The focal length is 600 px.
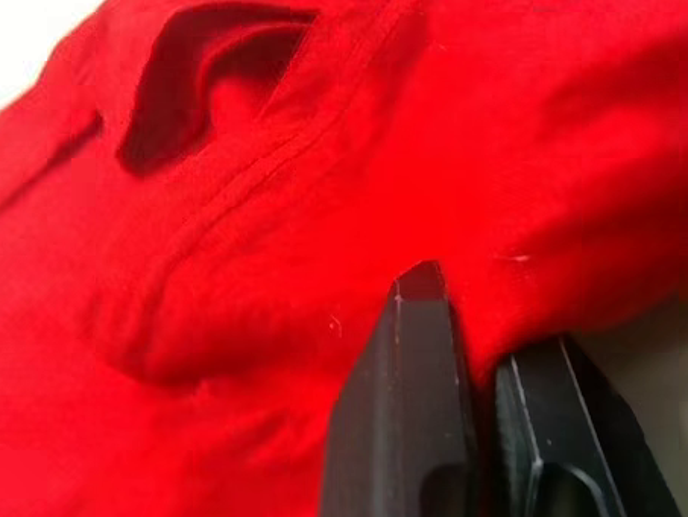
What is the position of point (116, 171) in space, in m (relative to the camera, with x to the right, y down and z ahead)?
(-0.068, -0.026, 0.182)

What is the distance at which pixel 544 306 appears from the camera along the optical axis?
0.230ft

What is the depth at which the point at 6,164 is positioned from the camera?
219 mm

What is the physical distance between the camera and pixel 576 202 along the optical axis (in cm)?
7.2

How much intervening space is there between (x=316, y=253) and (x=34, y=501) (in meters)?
0.081

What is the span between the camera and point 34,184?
0.211 meters

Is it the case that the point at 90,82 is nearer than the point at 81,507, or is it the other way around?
the point at 81,507

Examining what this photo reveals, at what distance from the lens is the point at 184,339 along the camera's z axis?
0.120 m

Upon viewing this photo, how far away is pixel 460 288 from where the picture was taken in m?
0.074

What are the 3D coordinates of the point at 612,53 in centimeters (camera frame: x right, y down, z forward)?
(3.7, -2.8, 7.7)

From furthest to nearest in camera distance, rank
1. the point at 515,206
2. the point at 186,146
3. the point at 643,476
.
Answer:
the point at 186,146 → the point at 515,206 → the point at 643,476

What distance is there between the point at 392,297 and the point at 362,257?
32 millimetres

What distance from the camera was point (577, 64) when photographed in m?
0.081

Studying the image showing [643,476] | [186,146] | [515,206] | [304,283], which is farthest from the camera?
[186,146]

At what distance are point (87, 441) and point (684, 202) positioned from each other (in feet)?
0.401

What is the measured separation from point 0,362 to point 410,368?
0.139 m

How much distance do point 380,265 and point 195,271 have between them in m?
0.042

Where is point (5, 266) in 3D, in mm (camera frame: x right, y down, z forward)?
(-106, 2, 194)

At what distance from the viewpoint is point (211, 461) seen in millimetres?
107

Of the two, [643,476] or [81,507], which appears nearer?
[643,476]

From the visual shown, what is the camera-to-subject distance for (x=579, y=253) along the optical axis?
0.237ft

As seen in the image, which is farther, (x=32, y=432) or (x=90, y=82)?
(x=90, y=82)
